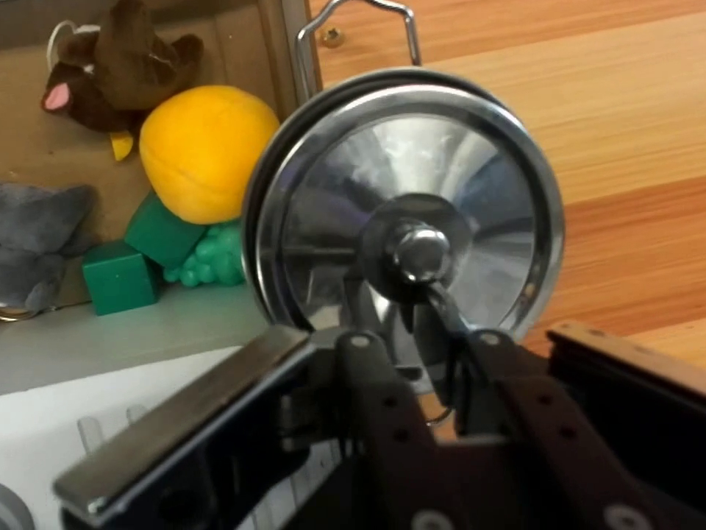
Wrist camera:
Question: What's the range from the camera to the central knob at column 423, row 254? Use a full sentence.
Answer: The z-distance from the camera to the central knob at column 423, row 254 is 0.153 m.

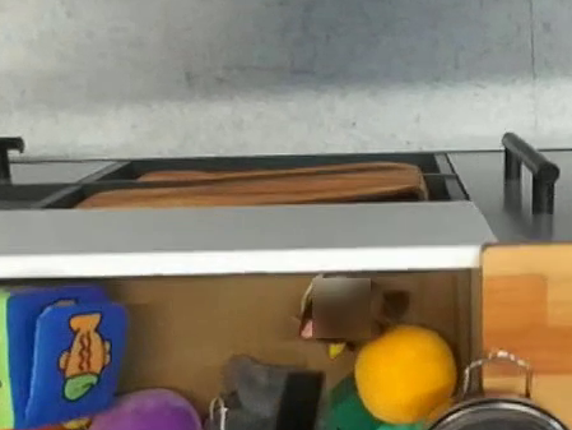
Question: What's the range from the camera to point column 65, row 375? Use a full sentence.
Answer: The z-distance from the camera to point column 65, row 375 is 0.547 m.

